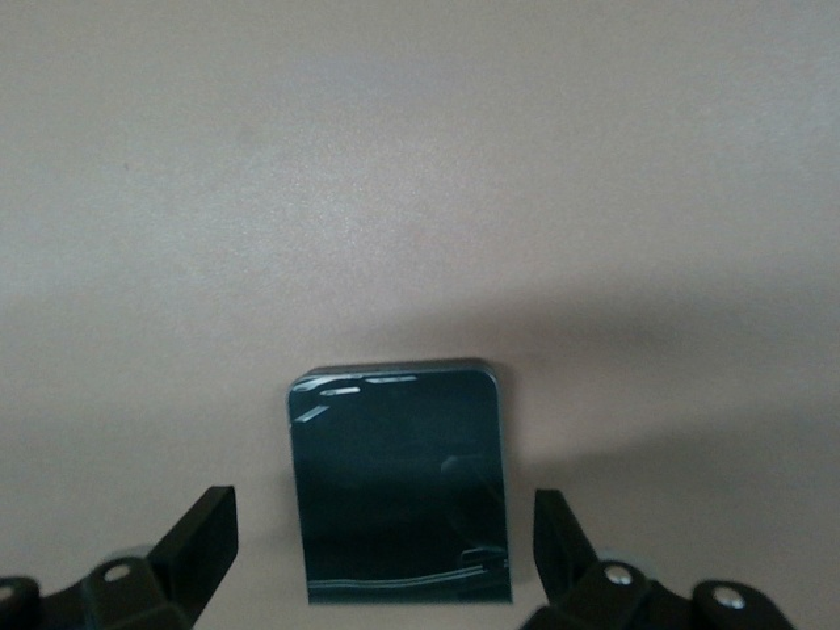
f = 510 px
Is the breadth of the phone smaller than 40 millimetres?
No
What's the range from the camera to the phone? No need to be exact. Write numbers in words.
One hundred seventy-three millimetres
